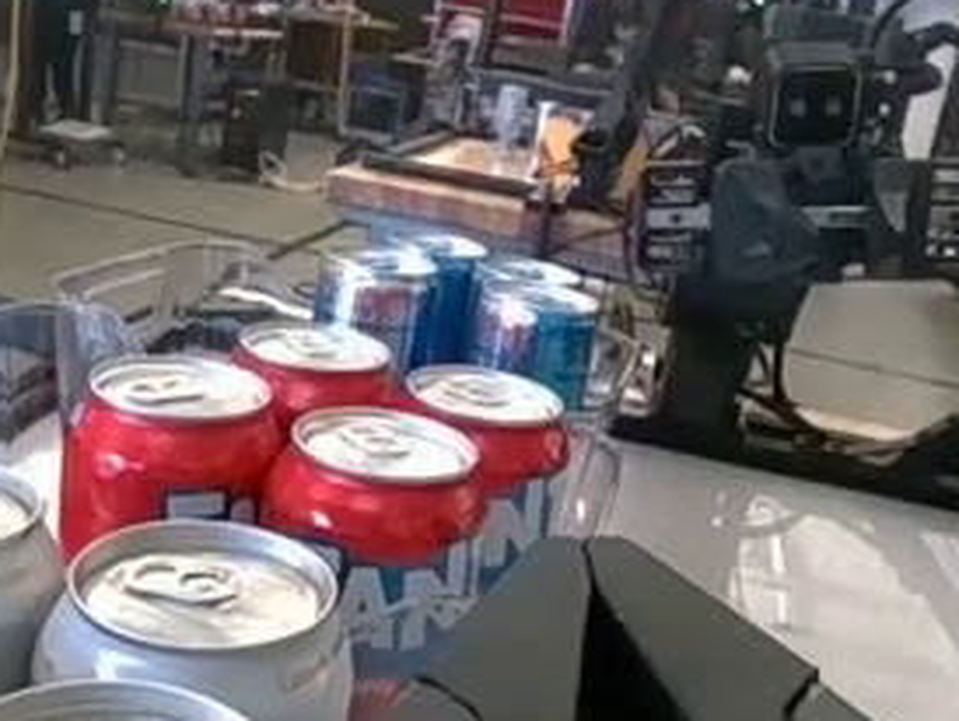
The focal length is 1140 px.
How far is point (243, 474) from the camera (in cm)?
33.9
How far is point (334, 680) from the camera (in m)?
0.242
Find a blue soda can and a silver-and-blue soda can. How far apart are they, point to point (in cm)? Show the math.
Blue soda can: pixel (379, 278), depth ≈ 50.6 cm
Silver-and-blue soda can: pixel (449, 337), depth ≈ 52.0 cm
Difference across the image ≈ 4.0 cm
Depth difference = 52.0 - 50.6 = 1.4 cm
Distance = √(difference across the image² + depth difference²) = √(4.0² + 1.4²) = 4.2 cm
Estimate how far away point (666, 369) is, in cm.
76.6
